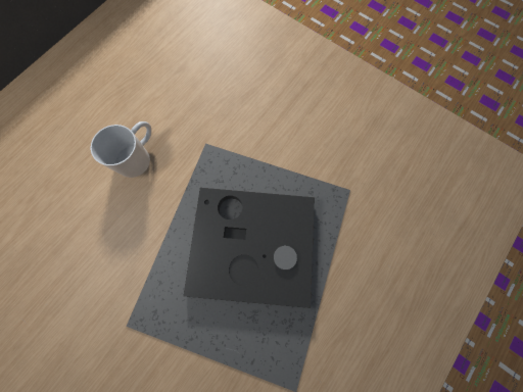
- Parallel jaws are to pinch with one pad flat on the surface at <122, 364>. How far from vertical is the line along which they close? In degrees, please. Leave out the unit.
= 0
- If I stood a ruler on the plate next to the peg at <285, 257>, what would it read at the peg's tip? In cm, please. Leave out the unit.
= 0.8
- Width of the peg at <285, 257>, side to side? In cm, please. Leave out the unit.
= 4.1
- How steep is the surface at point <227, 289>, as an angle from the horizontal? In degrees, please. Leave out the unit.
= 0
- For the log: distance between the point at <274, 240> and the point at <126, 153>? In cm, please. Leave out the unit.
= 35.0
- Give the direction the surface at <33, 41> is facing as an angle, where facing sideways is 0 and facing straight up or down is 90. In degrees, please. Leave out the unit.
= 0
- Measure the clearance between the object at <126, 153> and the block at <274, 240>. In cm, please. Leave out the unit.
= 12.2
